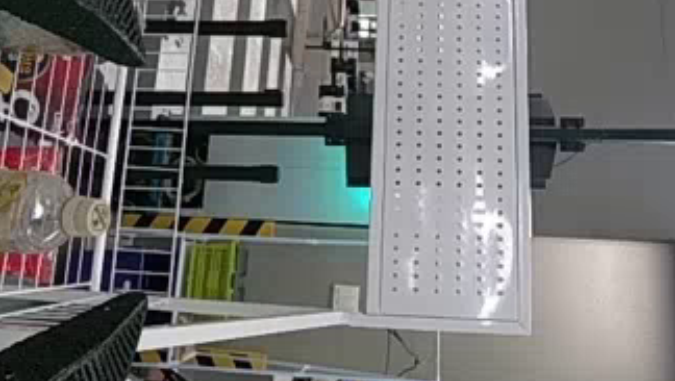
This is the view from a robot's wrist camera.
Q1. The spot at <490, 255> or the spot at <540, 290>: which one is farther away from the camera? Answer in a sentence.
A1. The spot at <540, 290> is further.

Q2. what is the distance from camera to the spot at <294, 3> minus the distance to the spot at <467, 96>
Answer in cm. Answer in a sentence.
A2. The spot at <294, 3> is 568.0 centimeters farther back.

Q3. What's the as-the-crow-flies distance from the spot at <467, 96> to the spot at <355, 161>? Answer in cm. Tell me briefly.
A3. Straight line: 99.7 centimeters.

Q4. Now determine: the spot at <355, 161> or the spot at <380, 115>, which is farther from the camera? Tell me briefly.
A4. Probably the spot at <355, 161>.

Q5. At what distance from the camera does the spot at <11, 223> appear? Answer in cm. Answer in a sentence.
A5. I'd say 31.5 centimeters.

